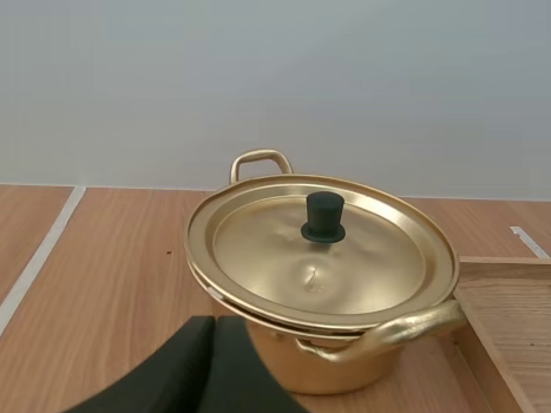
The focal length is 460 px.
Question: How far does the camera sit from the gold pot seen at (342, 375)? No need to be exact.
Answer: About 260 millimeters

Question: Between the point at (537, 110) and the point at (533, 302), which is further from where the shot was taken?
Answer: The point at (537, 110)

Question: Tell me how far into the scene the point at (339, 273) sits, measured from the camera. No need to be exact.
Answer: About 263 millimeters

Question: What's the depth to the point at (24, 64)? No need to be exact.
Answer: About 417 millimeters

